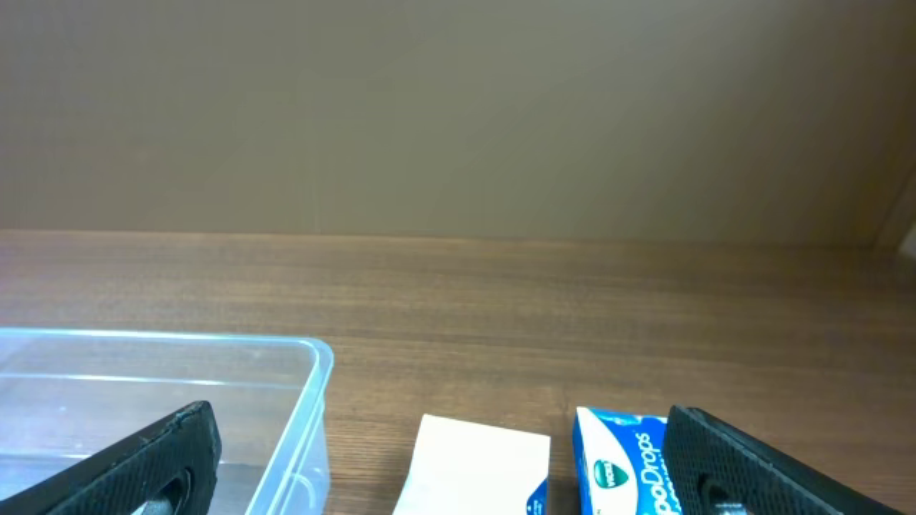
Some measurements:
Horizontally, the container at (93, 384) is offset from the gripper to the left.
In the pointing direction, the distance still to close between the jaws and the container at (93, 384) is 167 mm.
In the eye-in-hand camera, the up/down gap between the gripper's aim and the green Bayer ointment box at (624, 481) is 149 mm down.
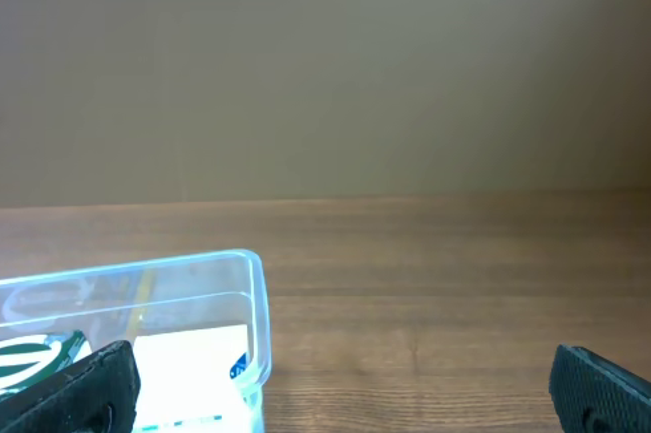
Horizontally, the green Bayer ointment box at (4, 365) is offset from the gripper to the left.
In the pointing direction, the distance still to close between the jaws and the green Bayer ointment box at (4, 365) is 124 mm.
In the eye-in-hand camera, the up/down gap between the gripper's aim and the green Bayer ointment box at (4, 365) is 127 mm down.
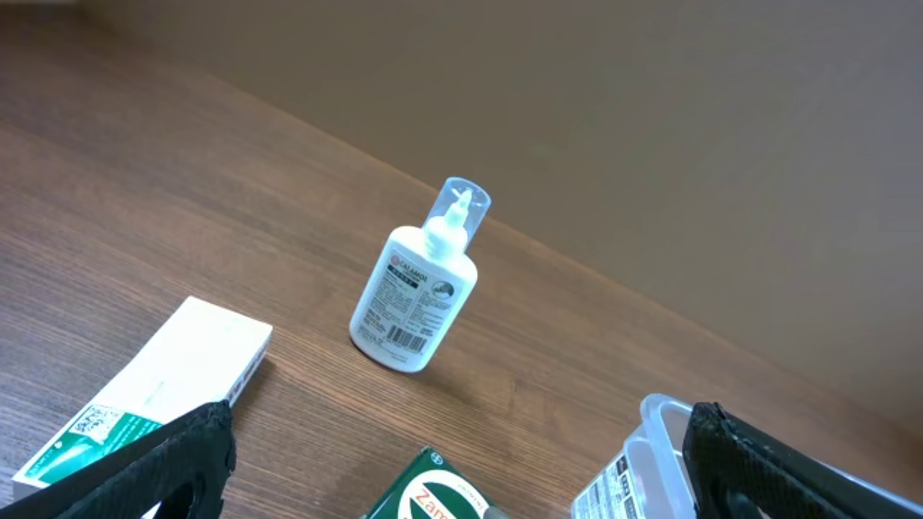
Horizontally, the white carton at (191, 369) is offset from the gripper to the left.
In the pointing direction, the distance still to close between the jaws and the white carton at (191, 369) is 114 mm.
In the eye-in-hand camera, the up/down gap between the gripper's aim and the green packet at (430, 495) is 140 mm down.
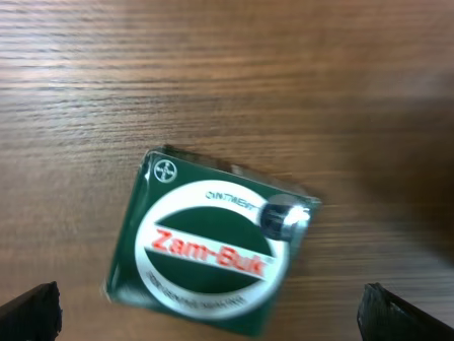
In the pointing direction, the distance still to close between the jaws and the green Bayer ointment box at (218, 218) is 30 mm.
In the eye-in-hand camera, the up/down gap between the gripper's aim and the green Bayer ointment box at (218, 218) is 9 mm up.
